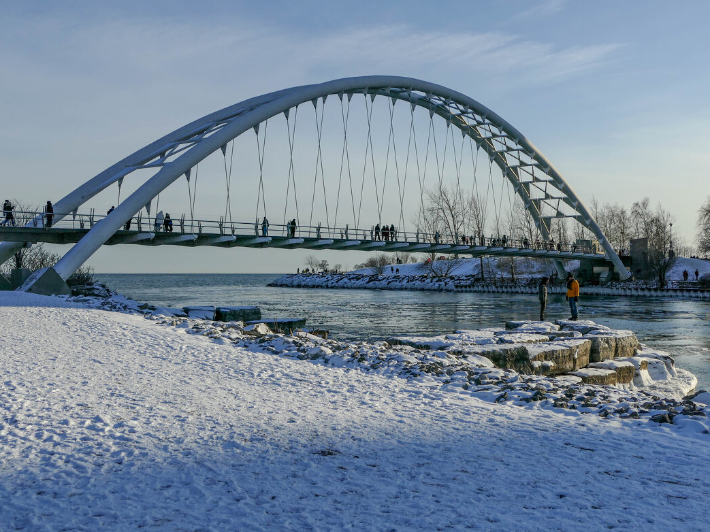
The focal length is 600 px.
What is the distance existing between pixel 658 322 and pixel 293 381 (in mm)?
22497

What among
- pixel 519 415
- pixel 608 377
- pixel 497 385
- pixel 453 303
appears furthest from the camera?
pixel 453 303

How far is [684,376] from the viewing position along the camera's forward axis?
12711 millimetres

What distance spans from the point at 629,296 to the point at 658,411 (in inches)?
1827

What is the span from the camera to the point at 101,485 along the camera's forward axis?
4.19 metres

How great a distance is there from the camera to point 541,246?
53990 millimetres

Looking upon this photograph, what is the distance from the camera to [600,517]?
3804 mm

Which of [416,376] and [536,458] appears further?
[416,376]

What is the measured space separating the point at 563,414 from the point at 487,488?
3.04 metres

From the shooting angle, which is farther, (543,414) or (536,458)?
(543,414)

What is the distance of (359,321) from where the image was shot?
25.6 meters

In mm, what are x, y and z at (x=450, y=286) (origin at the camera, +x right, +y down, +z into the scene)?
(10828, 2358, 67639)

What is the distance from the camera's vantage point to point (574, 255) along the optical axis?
54.9 metres

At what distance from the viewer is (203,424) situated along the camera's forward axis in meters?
5.78

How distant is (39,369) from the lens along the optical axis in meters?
7.99

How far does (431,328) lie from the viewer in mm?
21986

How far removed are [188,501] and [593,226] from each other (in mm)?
58744

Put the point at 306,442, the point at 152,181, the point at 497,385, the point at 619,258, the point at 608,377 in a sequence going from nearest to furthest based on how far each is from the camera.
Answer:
the point at 306,442
the point at 497,385
the point at 608,377
the point at 152,181
the point at 619,258

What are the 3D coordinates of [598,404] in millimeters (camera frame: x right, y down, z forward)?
(3102, 1768, 7562)

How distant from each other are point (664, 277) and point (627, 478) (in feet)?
203

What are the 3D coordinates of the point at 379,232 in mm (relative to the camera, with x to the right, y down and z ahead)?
(1474, -2015, 35757)

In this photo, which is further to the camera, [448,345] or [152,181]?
[152,181]

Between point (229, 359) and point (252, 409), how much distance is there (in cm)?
337
